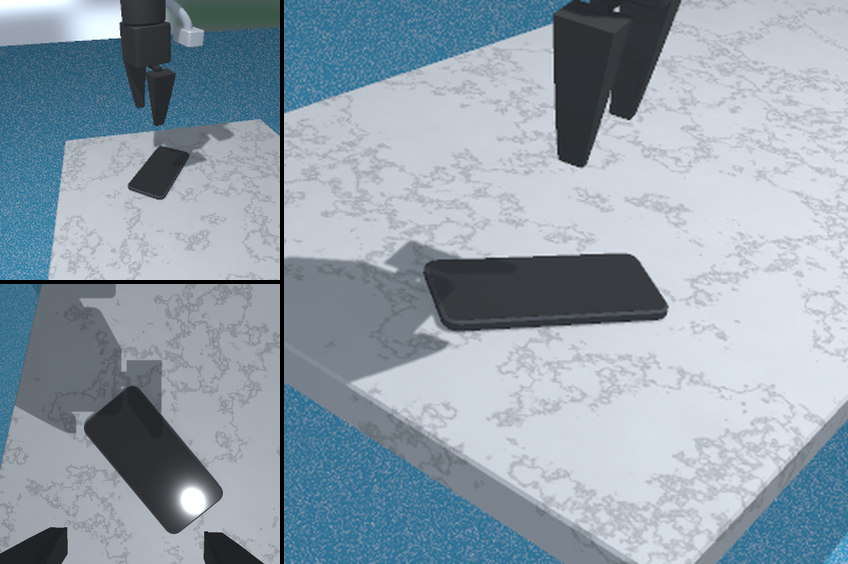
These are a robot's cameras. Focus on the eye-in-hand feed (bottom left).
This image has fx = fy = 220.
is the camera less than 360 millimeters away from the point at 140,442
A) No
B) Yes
B)
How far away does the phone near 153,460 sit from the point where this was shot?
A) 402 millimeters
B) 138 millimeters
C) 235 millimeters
C)
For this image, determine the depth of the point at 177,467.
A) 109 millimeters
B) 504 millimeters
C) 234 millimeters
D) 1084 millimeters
C)
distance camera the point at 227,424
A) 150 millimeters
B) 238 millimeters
B)
